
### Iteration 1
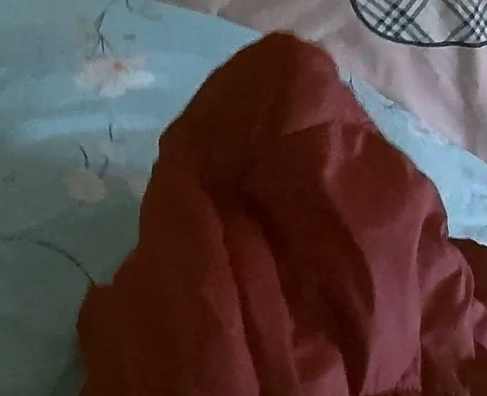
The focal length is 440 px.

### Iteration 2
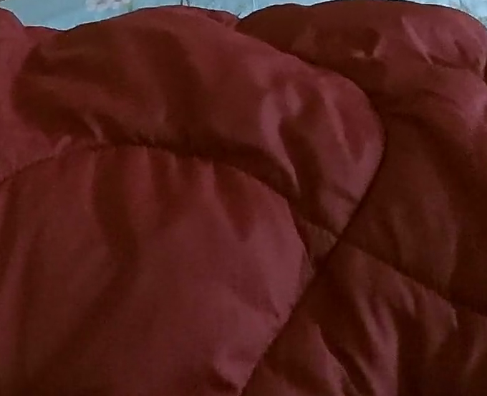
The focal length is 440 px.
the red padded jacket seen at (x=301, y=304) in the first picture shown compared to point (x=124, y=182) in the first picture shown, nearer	the red padded jacket seen at (x=301, y=304) in the first picture shown
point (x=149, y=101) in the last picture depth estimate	0.141 m
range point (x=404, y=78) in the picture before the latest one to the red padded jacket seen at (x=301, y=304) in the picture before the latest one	0.437 m
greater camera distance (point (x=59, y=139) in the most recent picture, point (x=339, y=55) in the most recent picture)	point (x=339, y=55) in the most recent picture
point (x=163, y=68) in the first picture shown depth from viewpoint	0.378 m
